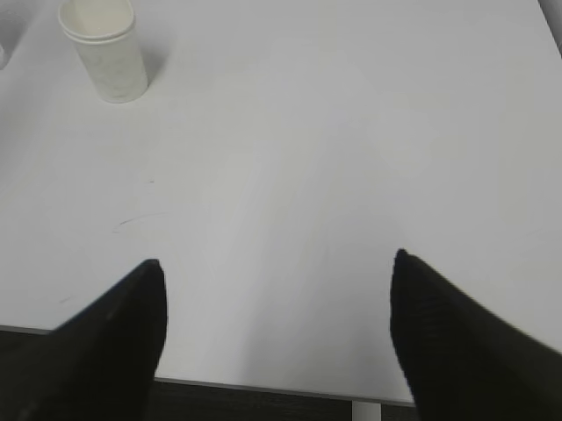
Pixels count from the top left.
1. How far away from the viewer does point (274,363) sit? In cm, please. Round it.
Approximately 31 cm.
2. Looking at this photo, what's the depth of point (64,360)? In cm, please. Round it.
Close to 7 cm.
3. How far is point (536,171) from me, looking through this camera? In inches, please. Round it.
Point (536,171) sits about 16 in away.
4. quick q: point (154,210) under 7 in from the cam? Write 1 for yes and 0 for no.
0
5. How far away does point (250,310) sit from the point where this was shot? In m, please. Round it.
I'd estimate 0.33 m.
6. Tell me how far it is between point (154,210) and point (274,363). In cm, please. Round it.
They're about 17 cm apart.
